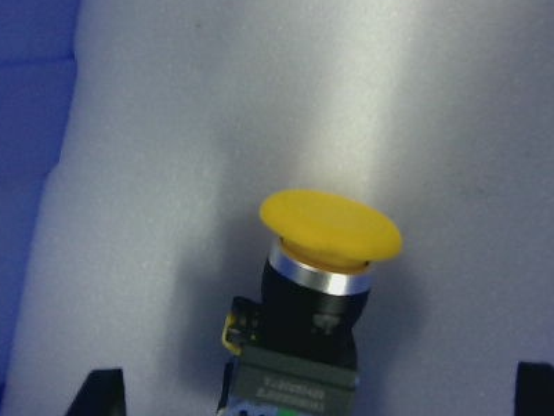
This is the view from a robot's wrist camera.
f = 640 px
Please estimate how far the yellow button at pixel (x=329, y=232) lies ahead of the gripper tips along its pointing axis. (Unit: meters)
Roughly 0.018 meters.
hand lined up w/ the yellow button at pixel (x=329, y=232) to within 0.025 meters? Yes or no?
No.
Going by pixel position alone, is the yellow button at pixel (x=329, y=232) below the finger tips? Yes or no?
No.
